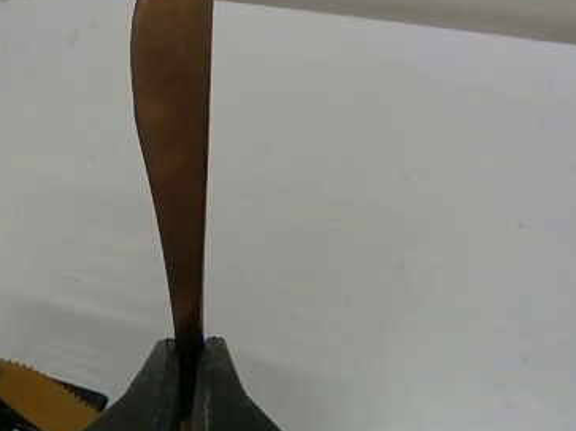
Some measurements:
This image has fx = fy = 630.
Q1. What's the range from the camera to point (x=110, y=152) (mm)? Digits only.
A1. 445

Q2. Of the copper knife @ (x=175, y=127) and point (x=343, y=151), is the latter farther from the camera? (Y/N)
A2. Y

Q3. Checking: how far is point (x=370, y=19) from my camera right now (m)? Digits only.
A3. 0.503

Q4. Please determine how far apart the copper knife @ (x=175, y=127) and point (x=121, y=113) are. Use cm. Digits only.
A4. 36.5

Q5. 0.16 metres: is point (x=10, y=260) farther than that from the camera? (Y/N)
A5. Y

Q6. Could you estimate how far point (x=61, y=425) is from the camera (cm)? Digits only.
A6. 18.2

